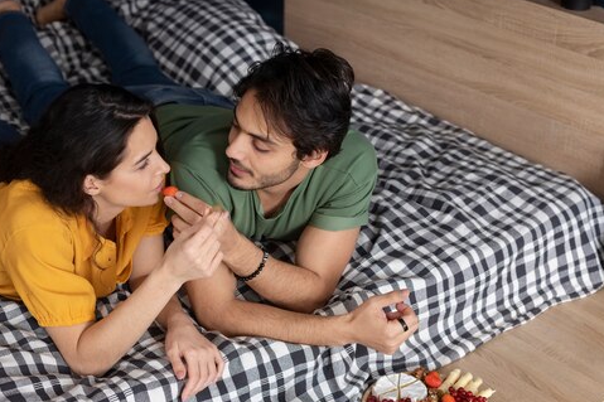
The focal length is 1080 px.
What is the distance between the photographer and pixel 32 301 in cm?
170

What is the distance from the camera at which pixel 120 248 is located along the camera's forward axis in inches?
74.1

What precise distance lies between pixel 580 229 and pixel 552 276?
0.43ft

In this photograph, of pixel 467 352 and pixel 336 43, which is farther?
pixel 336 43

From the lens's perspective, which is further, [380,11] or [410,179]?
[380,11]

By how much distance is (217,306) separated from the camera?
187 cm

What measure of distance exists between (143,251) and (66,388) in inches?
12.4

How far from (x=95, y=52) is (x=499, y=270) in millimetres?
1405

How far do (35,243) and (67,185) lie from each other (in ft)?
0.34

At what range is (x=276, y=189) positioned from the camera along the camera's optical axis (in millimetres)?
1958

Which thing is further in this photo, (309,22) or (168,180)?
(309,22)

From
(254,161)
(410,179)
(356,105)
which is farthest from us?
(356,105)

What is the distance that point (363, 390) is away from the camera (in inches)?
74.9

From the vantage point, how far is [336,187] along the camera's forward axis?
1.96 meters

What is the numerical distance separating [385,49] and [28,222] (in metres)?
1.41

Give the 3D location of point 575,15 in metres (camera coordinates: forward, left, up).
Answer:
(2.39, -0.61, 0.41)

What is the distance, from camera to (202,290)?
1870 millimetres

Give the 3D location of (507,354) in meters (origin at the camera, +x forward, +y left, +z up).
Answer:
(2.07, -0.39, -0.30)

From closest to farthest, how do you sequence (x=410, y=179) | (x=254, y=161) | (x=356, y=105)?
(x=254, y=161) → (x=410, y=179) → (x=356, y=105)

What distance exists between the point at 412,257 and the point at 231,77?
3.05 feet

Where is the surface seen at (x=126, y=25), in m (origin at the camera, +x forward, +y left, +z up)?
(2.92, 0.47, 0.47)

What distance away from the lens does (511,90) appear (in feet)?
8.44

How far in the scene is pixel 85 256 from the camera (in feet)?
5.88
